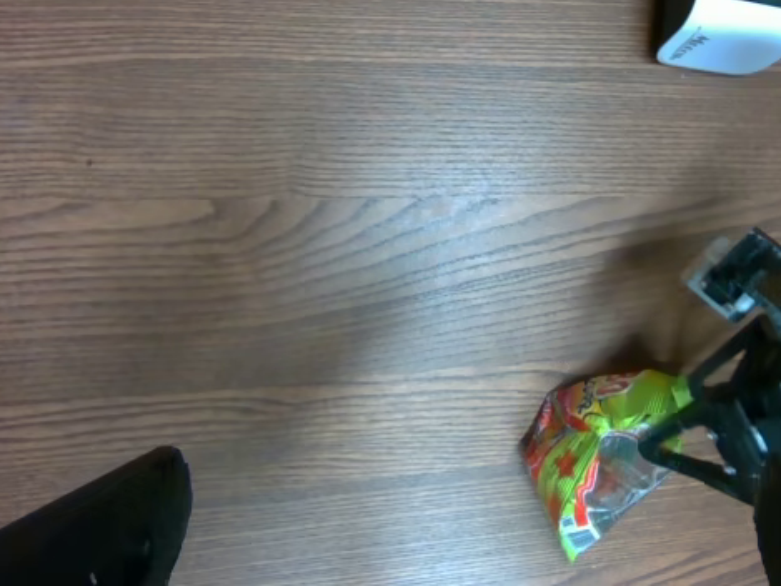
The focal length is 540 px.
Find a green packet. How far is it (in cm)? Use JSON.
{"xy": [588, 468], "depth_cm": 34.3}
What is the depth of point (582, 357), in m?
0.40
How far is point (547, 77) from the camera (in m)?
0.38
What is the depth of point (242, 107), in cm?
34.0
